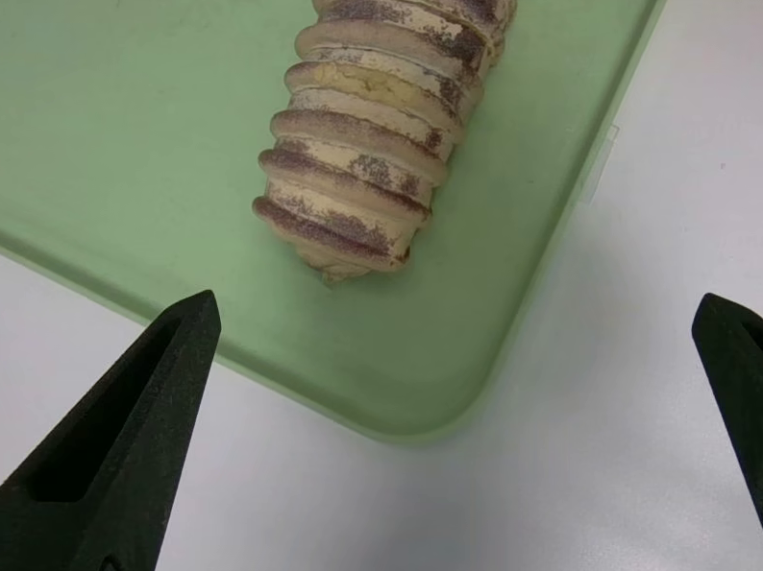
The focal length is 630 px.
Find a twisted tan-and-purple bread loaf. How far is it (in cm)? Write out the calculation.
Location: (401, 48)
Endpoints: (287, 86), (453, 148)
Size in the image = √((453 - 287)² + (148 - 86)²) = 177 px
Actual size ≈ 6.1 cm
Distance = focal length × actual size / size in the image = 630 × 6.1 / 177 = 21.7 cm
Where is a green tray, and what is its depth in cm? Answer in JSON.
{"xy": [51, 115], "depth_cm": 27.4}
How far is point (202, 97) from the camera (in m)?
0.26
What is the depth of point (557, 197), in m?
0.23
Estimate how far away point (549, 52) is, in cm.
23.4
